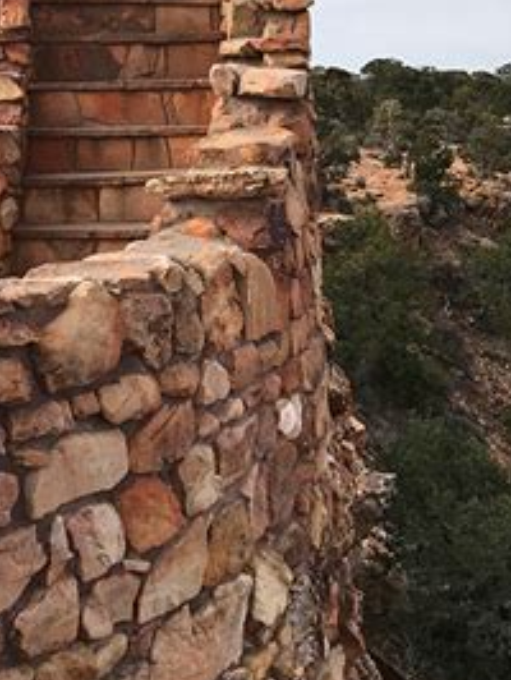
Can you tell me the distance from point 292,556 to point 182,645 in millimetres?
745

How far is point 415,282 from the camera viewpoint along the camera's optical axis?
56.9 feet

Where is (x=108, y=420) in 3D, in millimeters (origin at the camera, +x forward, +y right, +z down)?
(2600, -326, 175)

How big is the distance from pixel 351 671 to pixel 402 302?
40.8 ft

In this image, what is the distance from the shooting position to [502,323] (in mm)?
18411

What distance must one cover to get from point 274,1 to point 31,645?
2779 mm

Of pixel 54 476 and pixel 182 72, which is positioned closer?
pixel 54 476

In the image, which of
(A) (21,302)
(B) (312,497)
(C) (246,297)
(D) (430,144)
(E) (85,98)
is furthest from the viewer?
(D) (430,144)

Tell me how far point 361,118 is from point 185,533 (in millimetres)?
23909

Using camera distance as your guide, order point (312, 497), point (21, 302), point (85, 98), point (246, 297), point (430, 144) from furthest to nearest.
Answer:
point (430, 144) > point (85, 98) > point (312, 497) > point (246, 297) > point (21, 302)

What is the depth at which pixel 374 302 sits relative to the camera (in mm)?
16376

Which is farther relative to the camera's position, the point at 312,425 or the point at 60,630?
the point at 312,425

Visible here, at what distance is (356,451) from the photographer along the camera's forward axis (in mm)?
6084

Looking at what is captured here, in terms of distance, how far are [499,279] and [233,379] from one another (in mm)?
16602

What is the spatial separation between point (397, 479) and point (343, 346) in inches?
96.8

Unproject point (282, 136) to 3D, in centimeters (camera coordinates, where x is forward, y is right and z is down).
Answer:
(380, 9, -68)

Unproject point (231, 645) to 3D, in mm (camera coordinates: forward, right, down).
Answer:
(3092, -63, 778)

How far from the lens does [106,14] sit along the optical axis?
512 centimetres

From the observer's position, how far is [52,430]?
8.11ft

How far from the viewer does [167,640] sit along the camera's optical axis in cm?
285

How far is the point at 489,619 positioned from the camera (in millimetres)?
12716

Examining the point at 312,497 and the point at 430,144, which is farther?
the point at 430,144

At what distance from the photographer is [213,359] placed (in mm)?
2985
